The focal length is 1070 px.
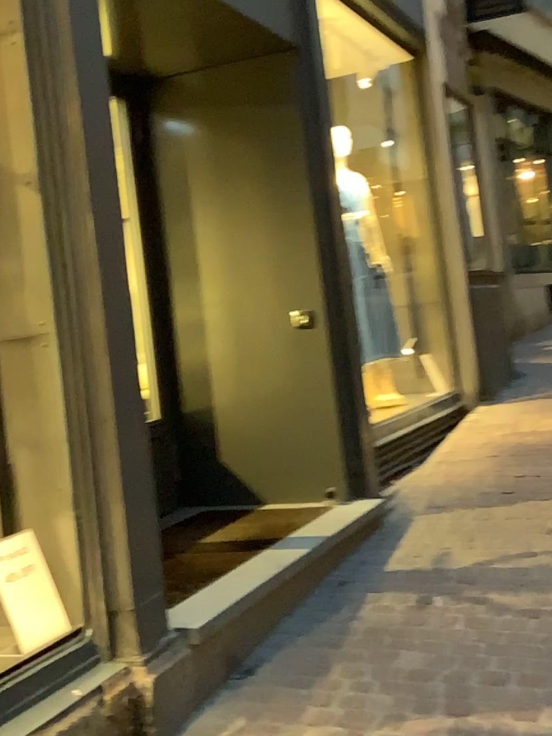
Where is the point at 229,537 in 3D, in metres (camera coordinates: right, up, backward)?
(-0.19, -0.68, -4.41)

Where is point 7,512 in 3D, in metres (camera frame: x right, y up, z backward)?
(-0.80, -0.43, -3.19)

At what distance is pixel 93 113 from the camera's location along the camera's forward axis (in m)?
3.09

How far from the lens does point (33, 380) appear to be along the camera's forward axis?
3.13 meters

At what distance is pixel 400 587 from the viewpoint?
13.3ft

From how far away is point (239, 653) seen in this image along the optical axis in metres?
3.58

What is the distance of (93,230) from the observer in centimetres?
307

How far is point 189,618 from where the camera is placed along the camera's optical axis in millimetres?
3541

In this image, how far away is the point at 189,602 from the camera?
3.65 meters

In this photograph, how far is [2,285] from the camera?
314 centimetres

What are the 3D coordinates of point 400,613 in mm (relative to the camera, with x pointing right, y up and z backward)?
(427, -839, -3802)

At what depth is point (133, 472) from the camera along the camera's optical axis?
3185mm
